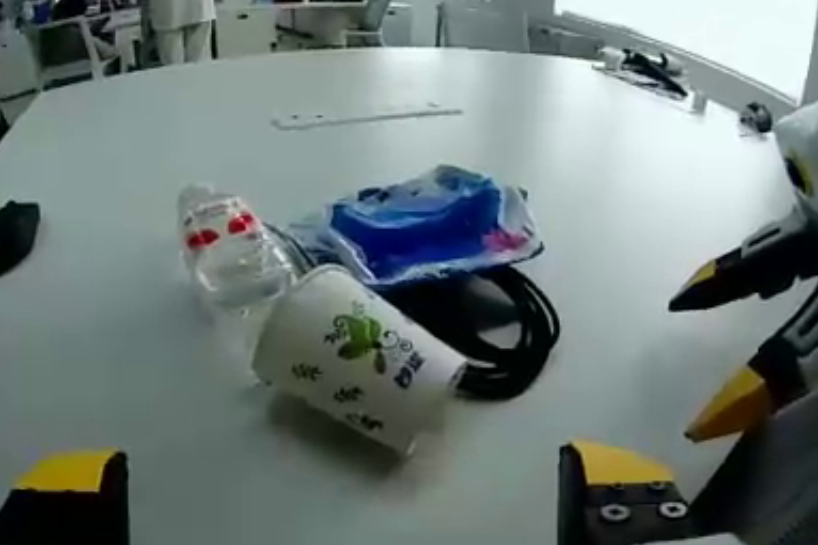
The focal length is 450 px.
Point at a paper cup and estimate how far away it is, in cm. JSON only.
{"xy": [338, 349], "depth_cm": 18.8}
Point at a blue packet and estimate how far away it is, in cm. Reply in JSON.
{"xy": [438, 225], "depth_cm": 29.4}
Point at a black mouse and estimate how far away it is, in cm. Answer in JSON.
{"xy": [5, 236], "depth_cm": 30.8}
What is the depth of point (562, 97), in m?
0.844
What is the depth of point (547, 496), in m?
0.179
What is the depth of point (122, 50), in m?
2.416
